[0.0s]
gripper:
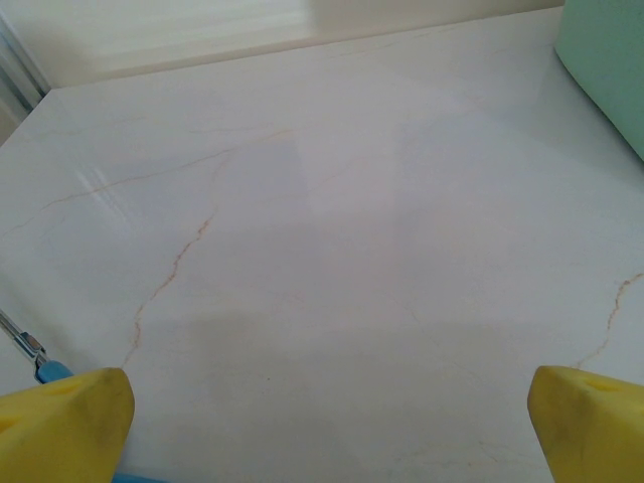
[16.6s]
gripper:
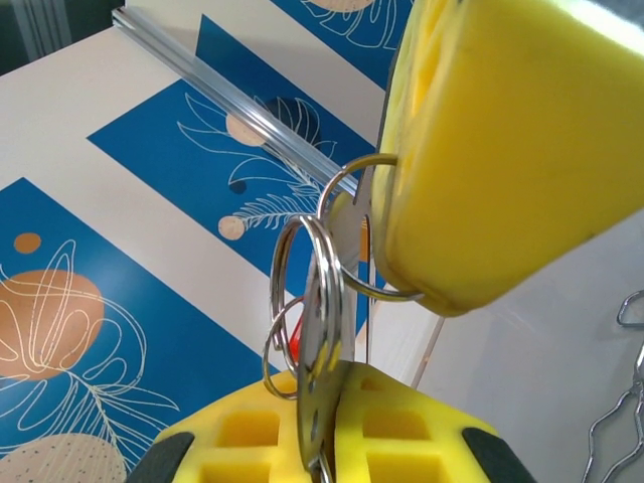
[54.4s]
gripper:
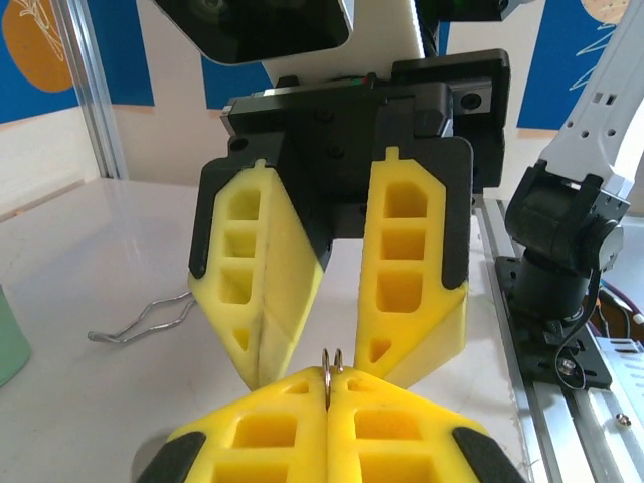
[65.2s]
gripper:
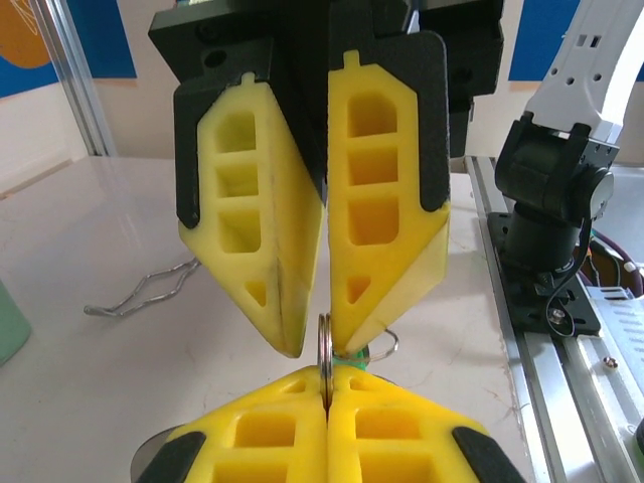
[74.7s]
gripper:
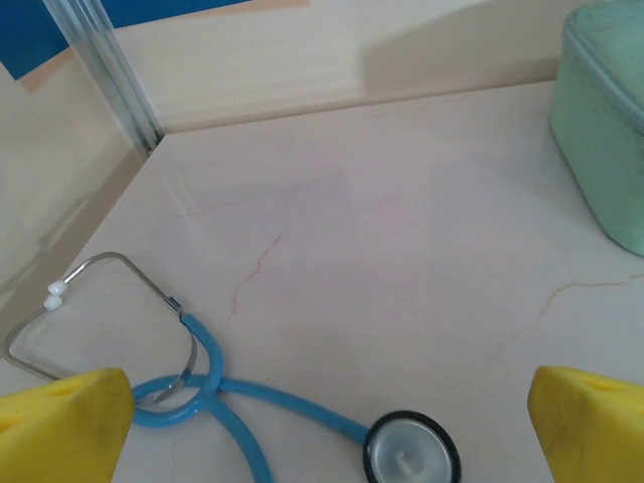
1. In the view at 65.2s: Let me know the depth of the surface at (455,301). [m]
0.376 m
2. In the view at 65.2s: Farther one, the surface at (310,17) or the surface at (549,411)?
the surface at (549,411)
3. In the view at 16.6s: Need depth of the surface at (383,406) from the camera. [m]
0.072 m
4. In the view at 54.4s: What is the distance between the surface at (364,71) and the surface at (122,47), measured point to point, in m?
0.767 m
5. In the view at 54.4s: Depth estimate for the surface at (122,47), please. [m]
0.726 m
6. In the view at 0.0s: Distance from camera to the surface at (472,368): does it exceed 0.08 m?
yes
